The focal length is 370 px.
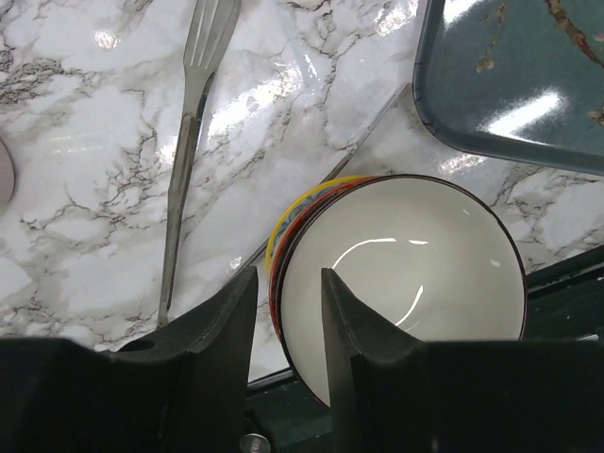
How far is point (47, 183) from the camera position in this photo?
29.3cm

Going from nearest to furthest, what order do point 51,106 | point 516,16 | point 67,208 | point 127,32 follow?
point 516,16, point 127,32, point 51,106, point 67,208

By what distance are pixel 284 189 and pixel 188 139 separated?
0.253 feet

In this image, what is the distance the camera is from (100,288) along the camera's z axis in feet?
1.050

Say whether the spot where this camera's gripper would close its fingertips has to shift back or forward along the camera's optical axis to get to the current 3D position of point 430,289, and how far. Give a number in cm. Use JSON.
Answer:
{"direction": "forward", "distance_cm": 3.9}

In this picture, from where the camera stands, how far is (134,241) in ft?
0.988

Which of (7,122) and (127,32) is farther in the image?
(7,122)

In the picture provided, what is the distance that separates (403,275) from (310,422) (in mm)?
225

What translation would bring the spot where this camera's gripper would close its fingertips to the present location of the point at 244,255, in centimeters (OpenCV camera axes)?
(-4.1, 0.1, 14.6)

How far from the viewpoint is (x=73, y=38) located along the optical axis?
0.836 ft

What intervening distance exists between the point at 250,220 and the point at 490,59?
194 mm

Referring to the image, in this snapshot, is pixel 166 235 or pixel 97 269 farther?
pixel 97 269

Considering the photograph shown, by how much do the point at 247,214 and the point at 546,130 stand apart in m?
0.213

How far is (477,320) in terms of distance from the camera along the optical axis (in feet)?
0.588

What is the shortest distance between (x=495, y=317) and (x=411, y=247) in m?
0.051

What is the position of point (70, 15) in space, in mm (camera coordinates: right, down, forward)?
(-160, -147, 250)

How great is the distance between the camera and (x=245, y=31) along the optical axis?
24.2 centimetres

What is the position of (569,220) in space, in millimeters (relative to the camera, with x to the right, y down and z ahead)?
(188, -8, 259)

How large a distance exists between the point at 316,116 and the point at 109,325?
259 millimetres

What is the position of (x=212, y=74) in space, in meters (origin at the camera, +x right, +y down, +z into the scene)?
(-0.063, -0.107, 0.252)

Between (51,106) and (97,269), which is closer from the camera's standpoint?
(51,106)

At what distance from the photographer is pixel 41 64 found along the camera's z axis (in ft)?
0.862

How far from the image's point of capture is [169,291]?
0.310 metres

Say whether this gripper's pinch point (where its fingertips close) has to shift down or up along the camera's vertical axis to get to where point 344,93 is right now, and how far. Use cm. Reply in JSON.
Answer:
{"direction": "up", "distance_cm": 11.1}

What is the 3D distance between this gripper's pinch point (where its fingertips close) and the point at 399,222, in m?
0.062

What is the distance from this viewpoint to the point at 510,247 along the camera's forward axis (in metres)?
0.165

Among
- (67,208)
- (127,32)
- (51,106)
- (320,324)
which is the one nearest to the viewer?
(320,324)
